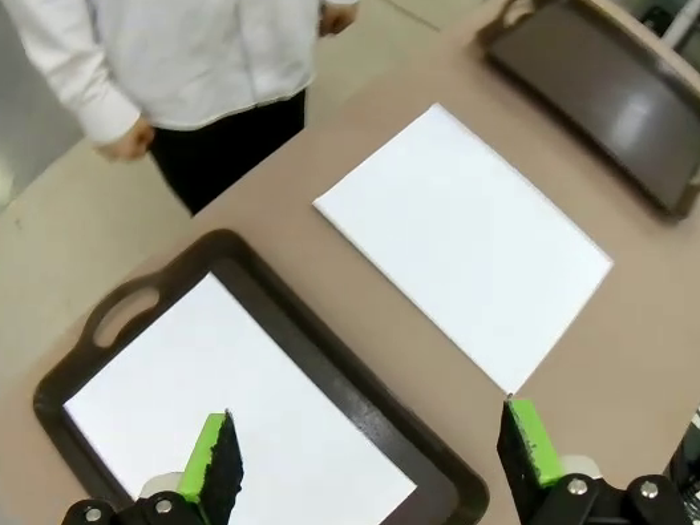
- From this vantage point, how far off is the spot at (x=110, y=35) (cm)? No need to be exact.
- approx. 44 cm
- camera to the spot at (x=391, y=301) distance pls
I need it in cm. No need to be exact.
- approx. 49 cm
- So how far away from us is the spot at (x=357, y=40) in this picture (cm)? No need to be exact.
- approx. 175 cm
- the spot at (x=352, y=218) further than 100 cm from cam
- no
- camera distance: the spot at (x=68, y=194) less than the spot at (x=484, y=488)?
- no
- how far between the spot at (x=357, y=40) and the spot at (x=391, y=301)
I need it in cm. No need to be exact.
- approx. 156 cm
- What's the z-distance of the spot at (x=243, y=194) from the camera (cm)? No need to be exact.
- approx. 52 cm
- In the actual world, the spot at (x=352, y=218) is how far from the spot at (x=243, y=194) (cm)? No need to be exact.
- approx. 12 cm
